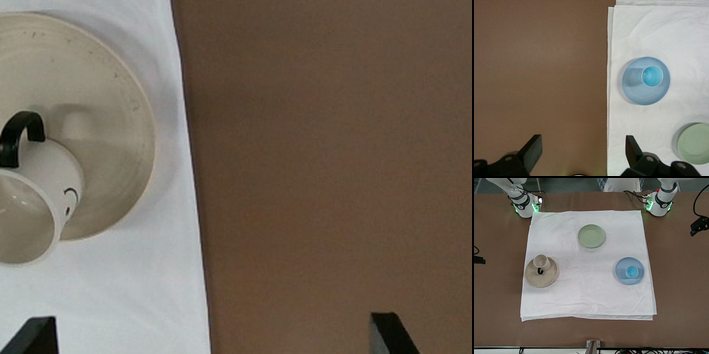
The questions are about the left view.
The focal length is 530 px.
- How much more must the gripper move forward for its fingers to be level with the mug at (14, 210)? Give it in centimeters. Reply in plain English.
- 36.5 cm ahead.
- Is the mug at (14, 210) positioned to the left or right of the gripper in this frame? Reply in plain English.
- Hmm, left.
